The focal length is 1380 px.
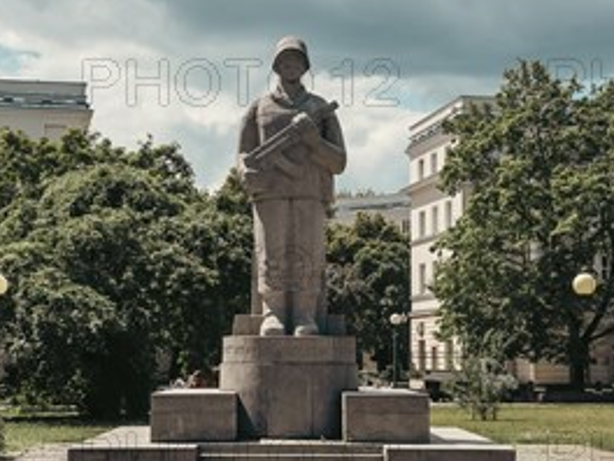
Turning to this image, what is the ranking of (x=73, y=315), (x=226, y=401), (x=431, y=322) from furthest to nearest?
(x=431, y=322) → (x=73, y=315) → (x=226, y=401)

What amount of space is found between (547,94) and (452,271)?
27.7ft

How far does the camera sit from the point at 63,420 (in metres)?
36.8

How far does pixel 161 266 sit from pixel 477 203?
21.0 metres

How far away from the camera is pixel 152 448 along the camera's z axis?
18953 millimetres

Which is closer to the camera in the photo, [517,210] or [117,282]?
[117,282]

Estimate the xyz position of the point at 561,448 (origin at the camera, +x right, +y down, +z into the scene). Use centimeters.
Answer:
(472, 402, 2578)

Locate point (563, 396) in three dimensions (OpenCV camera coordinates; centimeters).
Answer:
(1039, 670, 5606)

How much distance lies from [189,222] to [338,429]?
20.6 meters

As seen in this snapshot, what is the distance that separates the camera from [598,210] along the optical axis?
53658 mm

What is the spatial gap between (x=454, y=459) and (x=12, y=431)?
47.5 feet

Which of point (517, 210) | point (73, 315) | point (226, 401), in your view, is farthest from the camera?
point (517, 210)

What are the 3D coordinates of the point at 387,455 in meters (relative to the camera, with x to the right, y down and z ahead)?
(1.09, 3.03, 18.83)

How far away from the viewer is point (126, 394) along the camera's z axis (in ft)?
122

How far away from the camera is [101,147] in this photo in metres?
51.2

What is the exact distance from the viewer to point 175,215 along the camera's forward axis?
4102 cm

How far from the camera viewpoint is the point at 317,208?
69.2 feet

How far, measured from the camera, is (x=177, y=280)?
37.5 m

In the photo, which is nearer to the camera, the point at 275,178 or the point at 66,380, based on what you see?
the point at 275,178

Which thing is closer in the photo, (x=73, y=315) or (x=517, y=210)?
(x=73, y=315)

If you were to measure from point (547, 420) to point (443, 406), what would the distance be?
11.2 m

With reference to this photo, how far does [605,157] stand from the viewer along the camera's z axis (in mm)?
54498

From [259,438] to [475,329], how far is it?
35.3 meters
